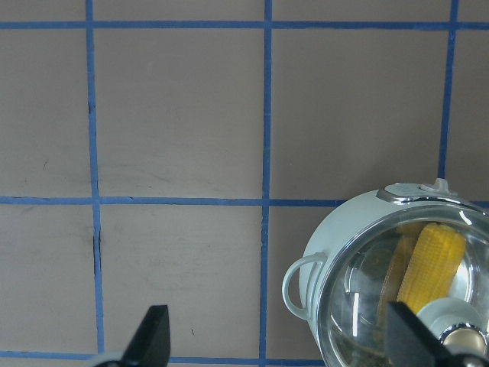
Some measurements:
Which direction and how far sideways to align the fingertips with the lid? right by 19.4 cm
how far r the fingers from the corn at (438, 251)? 31.9 cm
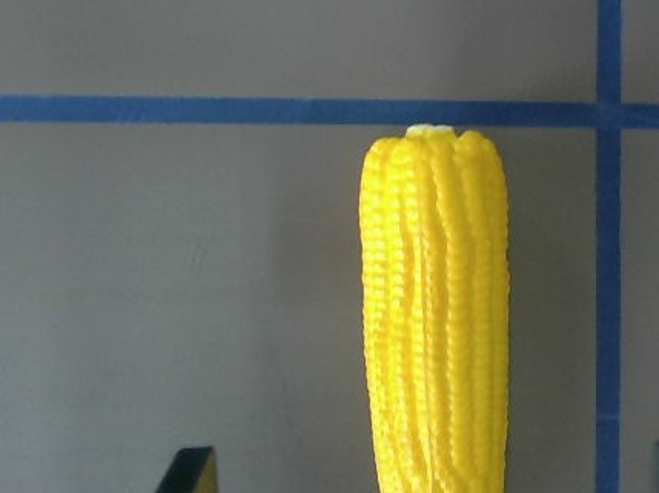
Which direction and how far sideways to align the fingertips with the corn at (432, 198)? right by 0.7 cm
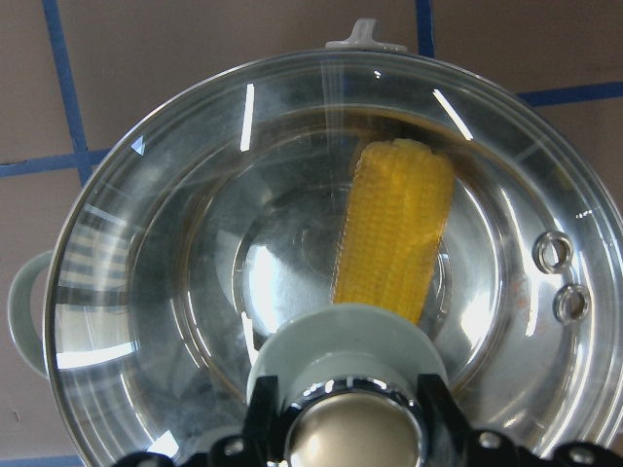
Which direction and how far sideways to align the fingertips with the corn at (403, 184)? right by 2.9 cm
